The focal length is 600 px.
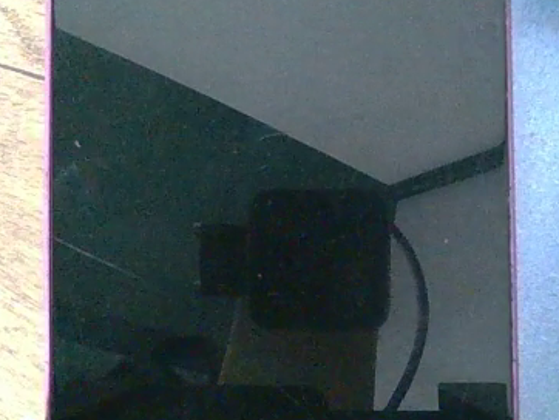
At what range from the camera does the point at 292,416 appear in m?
0.09

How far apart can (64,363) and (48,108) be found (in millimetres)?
38

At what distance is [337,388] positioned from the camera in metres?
0.09

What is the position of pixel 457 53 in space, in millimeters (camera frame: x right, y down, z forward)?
(26, -23, 89)

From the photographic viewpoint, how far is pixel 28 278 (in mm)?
194

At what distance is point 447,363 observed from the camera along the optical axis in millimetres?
86

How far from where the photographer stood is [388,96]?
0.09 metres

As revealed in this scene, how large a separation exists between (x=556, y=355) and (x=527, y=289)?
0.01 m

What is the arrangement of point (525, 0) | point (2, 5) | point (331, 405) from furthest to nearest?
point (2, 5)
point (525, 0)
point (331, 405)

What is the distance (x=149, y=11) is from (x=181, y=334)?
0.05 meters

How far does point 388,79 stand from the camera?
0.291 ft

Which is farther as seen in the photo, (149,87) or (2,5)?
(2,5)

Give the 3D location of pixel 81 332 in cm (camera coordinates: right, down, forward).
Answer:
(-2.9, 1.8, 8.8)

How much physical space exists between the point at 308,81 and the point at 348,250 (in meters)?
0.03

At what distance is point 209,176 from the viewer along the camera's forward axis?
89 millimetres

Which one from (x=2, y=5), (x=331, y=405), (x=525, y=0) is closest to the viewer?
(x=331, y=405)

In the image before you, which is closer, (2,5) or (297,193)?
(297,193)

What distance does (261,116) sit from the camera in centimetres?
9.0

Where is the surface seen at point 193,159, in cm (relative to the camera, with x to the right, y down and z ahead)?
(-1.3, -0.7, 9.0)

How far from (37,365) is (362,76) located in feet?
0.52

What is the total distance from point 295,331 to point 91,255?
0.106 ft

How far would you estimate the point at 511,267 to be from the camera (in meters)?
0.09
